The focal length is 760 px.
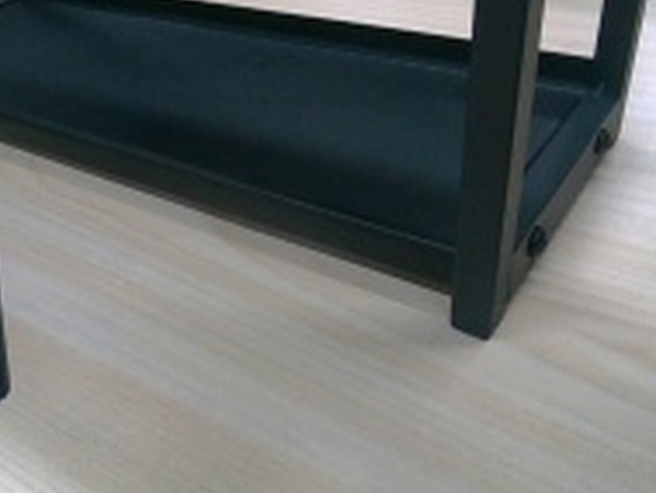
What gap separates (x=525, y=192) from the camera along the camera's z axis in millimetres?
105

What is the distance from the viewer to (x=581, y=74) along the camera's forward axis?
13.2 centimetres

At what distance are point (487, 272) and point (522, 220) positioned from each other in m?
0.013

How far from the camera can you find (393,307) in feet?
0.339

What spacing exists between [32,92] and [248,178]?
6.0 cm

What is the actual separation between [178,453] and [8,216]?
0.201 feet

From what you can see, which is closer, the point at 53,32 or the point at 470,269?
the point at 470,269

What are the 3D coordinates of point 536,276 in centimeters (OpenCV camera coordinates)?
(2.9, 0.4, 10.8)

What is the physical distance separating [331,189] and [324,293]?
0.72 inches

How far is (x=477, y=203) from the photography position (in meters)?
0.086

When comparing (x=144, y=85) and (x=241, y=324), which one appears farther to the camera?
(x=144, y=85)

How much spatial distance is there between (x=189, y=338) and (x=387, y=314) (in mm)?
27

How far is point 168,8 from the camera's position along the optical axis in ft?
0.585

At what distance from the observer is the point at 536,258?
0.110 metres

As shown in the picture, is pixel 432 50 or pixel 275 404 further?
pixel 432 50

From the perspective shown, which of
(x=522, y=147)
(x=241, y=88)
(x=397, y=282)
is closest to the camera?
(x=522, y=147)

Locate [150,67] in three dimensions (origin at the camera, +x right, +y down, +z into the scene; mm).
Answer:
(-37, -38, 155)

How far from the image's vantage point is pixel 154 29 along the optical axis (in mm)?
173

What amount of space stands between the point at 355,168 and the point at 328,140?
1.1 cm

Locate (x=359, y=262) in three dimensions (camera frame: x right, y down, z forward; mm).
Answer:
(4, 2, 111)

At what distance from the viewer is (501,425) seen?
88mm

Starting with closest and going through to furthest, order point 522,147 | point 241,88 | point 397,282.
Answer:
point 522,147 < point 397,282 < point 241,88

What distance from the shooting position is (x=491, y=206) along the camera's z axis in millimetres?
85
